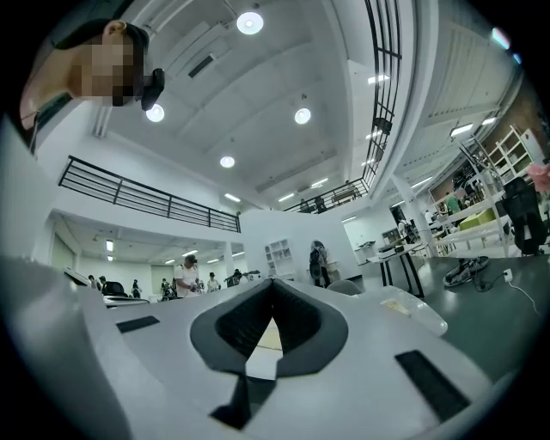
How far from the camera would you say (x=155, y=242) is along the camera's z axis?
3.426 meters

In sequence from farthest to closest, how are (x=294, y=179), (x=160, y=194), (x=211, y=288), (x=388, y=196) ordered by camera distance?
(x=294, y=179) > (x=388, y=196) > (x=211, y=288) > (x=160, y=194)

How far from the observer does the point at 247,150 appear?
5.567m

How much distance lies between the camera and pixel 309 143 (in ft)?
19.231

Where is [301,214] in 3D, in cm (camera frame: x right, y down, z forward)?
(95.6, -7.9, 462.3)

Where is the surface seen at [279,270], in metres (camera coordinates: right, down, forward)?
(0.171, 1.872, 4.307)

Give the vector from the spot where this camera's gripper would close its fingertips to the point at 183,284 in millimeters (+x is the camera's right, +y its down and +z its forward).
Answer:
(-1716, 1239, 1872)

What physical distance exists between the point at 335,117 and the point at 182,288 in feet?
23.959

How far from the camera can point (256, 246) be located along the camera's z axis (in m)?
5.011

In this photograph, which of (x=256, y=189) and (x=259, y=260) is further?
(x=256, y=189)

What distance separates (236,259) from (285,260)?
4.010m

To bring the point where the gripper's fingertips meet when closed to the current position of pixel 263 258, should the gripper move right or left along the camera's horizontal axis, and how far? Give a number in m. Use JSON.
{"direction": "left", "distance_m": 0.423}

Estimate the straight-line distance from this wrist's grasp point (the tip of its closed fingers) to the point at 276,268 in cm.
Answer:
460.5

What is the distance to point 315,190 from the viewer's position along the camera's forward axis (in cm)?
923.2

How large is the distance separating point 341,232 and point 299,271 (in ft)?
6.156

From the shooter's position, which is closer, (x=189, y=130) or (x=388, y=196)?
(x=189, y=130)

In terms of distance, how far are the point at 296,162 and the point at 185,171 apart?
18.180 feet

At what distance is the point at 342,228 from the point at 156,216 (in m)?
5.465

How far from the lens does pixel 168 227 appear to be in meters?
2.935

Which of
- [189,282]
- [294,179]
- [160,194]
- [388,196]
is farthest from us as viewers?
[294,179]

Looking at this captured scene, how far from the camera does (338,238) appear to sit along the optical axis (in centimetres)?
389.5

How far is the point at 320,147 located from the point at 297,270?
607.3 centimetres

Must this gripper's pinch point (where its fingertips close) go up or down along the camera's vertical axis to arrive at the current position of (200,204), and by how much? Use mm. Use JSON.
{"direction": "up", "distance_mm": 528}

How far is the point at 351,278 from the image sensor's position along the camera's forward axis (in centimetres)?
338.0

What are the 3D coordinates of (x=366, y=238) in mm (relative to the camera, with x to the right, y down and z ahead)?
(4450, 1065, 5474)

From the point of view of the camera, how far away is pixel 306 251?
4.180 meters

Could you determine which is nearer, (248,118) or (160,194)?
(160,194)
